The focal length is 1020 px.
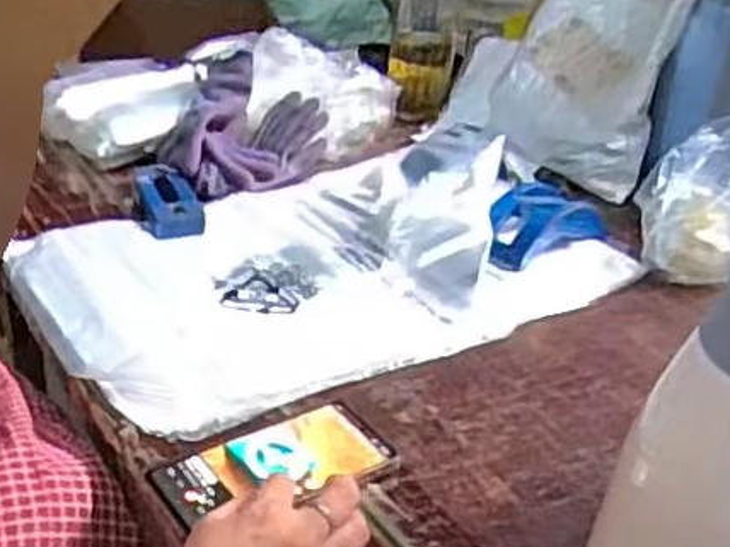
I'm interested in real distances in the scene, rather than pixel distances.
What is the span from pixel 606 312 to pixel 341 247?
23.4 centimetres

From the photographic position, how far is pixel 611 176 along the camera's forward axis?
1.112m

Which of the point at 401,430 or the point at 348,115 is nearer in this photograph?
the point at 401,430

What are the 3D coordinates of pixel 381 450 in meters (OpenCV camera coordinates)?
(0.011, 0.120, 0.689)

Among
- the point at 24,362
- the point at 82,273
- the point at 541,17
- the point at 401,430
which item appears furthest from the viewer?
the point at 541,17

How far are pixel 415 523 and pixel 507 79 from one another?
68.4cm

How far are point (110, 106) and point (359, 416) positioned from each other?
0.540 meters

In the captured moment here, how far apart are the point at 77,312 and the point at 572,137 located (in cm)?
57.0

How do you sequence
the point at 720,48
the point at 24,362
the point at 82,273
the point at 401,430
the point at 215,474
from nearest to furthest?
the point at 215,474, the point at 401,430, the point at 82,273, the point at 24,362, the point at 720,48

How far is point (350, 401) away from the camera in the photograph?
2.441ft

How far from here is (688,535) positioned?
52.4 centimetres

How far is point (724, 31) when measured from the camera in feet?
3.466

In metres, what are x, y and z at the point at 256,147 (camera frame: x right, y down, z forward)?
(-0.116, -0.133, 1.081)

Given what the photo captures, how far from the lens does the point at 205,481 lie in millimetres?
639

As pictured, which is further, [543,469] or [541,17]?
[541,17]

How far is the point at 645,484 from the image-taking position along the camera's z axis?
539mm

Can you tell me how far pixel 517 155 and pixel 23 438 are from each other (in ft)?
2.149

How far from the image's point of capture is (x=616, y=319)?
0.885 metres

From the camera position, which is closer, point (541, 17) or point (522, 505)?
point (522, 505)

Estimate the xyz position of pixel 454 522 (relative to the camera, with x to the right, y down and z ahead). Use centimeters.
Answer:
(5.6, 15.9, 65.0)

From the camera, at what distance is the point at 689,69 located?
1.092 m

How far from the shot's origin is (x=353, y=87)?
3.770 feet

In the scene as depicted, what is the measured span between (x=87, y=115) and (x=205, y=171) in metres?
0.177
